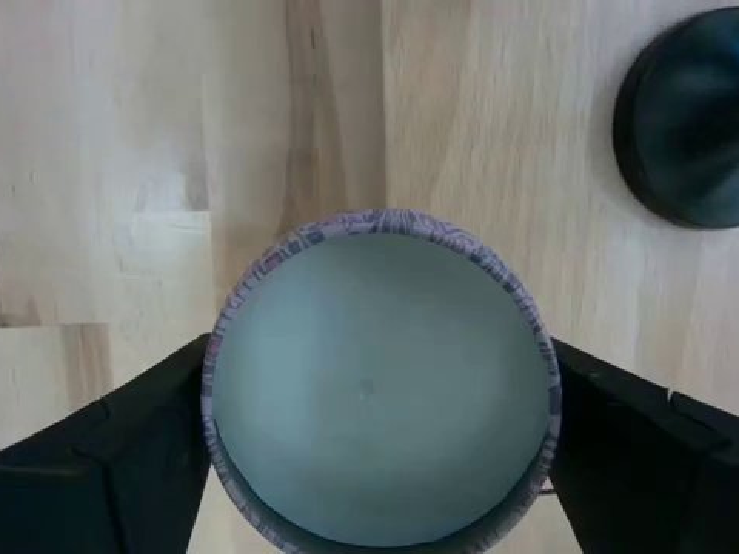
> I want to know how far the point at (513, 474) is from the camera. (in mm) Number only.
89
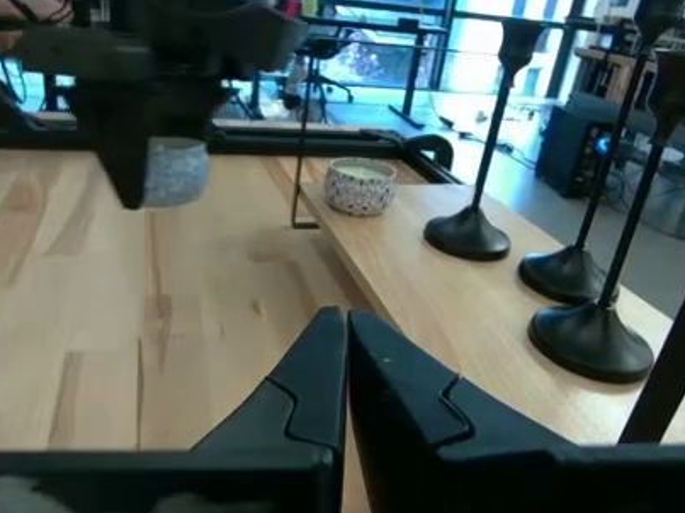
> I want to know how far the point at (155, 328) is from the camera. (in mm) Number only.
371
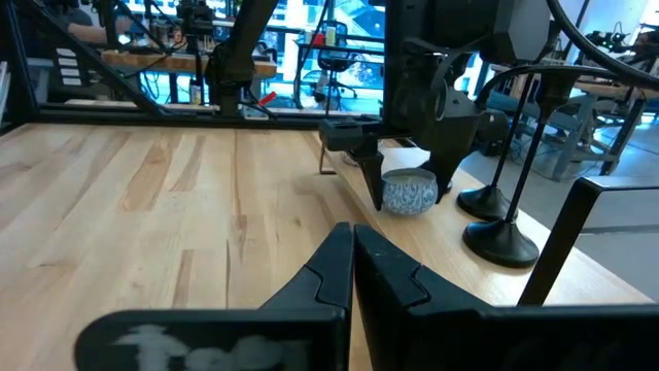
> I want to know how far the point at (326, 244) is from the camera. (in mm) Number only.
89
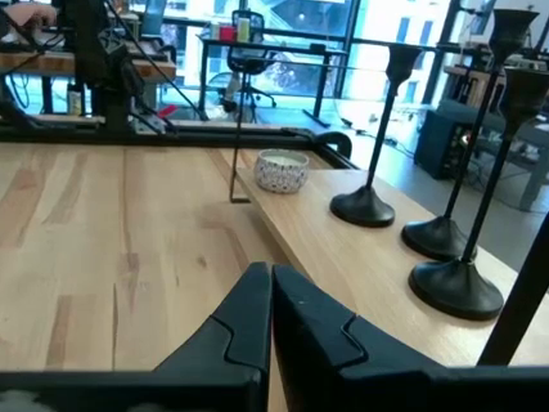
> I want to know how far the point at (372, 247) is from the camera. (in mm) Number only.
386
